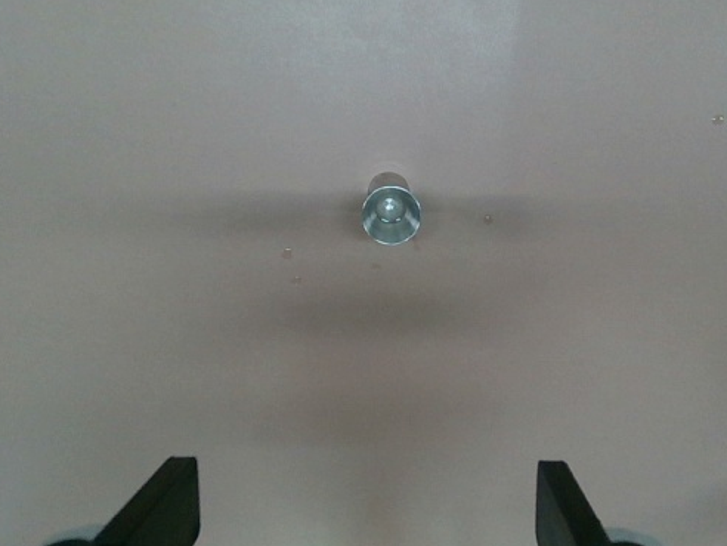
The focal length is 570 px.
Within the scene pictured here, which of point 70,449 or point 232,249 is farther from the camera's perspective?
point 70,449

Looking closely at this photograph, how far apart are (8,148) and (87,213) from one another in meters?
0.091

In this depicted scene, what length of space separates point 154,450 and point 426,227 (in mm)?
393

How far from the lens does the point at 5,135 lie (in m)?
0.560

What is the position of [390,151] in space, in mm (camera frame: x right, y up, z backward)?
(27, 118, -554)

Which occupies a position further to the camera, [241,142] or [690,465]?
[690,465]

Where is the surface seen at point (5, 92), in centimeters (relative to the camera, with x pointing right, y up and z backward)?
(-33.1, 16.8, -54.8)

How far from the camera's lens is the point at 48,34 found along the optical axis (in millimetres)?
531

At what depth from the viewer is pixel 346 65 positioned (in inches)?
20.89

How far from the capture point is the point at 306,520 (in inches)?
27.02

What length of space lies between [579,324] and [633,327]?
60mm

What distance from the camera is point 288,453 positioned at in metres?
0.659

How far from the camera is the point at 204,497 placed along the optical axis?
679 millimetres

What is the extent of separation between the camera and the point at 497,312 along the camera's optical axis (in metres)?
0.602

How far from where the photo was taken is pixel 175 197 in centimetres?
57.4

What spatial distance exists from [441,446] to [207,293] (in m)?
0.308

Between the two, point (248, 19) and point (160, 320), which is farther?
point (160, 320)

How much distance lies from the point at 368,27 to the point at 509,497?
0.541 metres

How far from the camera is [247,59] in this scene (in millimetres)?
532

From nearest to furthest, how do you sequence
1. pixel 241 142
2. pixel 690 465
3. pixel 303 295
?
pixel 241 142
pixel 303 295
pixel 690 465

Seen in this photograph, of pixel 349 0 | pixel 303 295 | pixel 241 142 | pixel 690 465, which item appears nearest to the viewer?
pixel 349 0

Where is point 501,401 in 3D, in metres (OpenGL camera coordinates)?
(0.155, -0.143, -0.634)

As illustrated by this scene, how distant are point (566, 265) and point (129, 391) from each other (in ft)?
1.594
